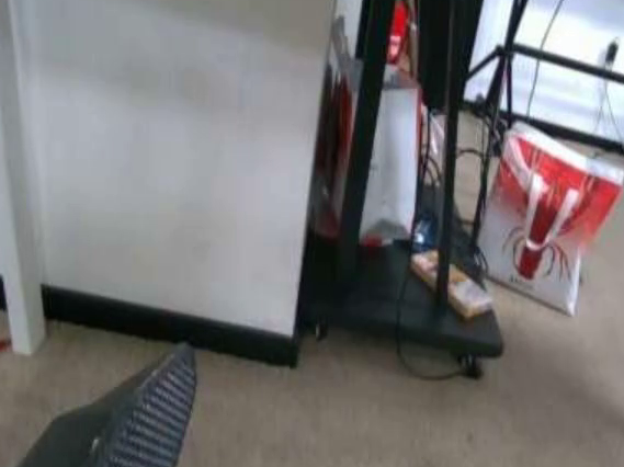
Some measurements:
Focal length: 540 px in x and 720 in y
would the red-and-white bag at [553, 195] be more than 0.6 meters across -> No
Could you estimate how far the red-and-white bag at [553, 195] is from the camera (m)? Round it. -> 1.3 meters
